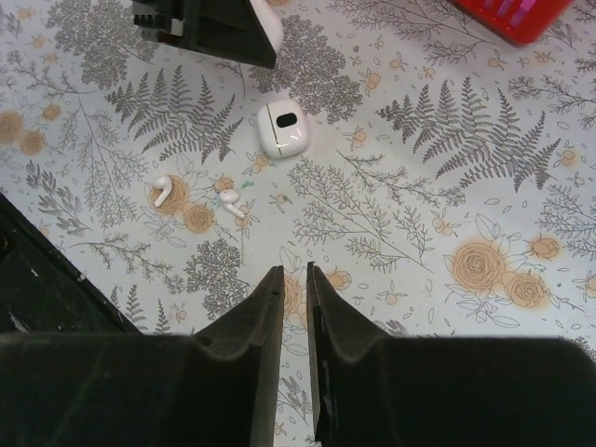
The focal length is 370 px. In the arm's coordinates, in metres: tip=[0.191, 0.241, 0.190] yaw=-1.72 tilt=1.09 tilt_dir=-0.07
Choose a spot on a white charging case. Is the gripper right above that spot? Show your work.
White charging case: pixel (282, 128)
Going straight down, the gripper lands at: (329, 291)
Error right in the image: about -0.037 m
Error up in the image: about 0.142 m
Image right, in the arm's axes = (cos(yaw), sin(yaw)) = (cos(-1.72), sin(-1.72)) = (-0.149, -0.989)
Image up, in the arm's axes = (-sin(yaw), cos(yaw)) = (0.989, -0.149)
Move = error right * image right + error up * image up = -0.037 * (-0.149, -0.989) + 0.142 * (0.989, -0.149) = (0.146, 0.015) m
Target = tip + move = (0.191, 0.241) + (0.146, 0.015) = (0.337, 0.256) m
Length of the move = sqrt(0.146^2 + 0.015^2) = 0.147 m
Lined up (within 0.02 m)? 0.147 >= 0.02, so no
